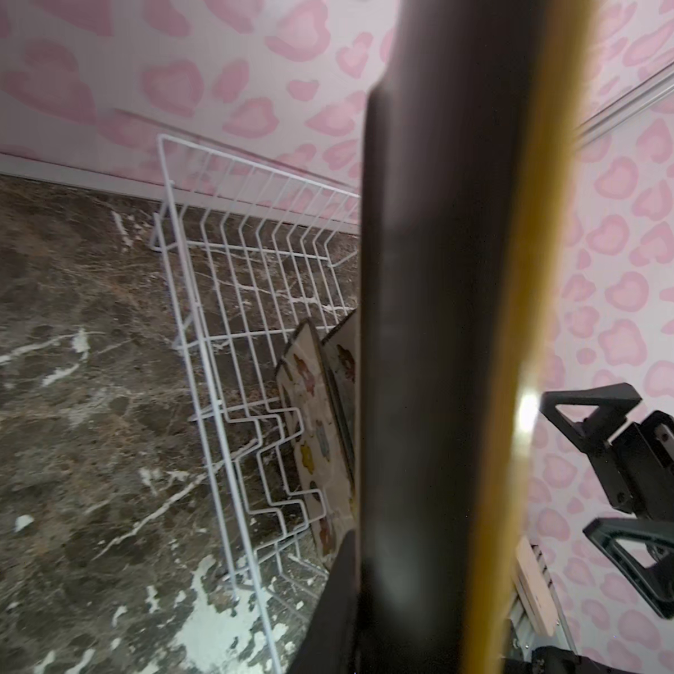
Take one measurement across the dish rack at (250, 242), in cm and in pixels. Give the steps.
True span ≈ 47.7 cm
Edges: (231, 586), (261, 164)
Span in pixels = √((261 − 231)² + (586 − 164)²) = 423 px
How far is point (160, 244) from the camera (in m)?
0.437
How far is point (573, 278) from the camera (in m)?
0.787
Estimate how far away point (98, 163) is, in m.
0.419
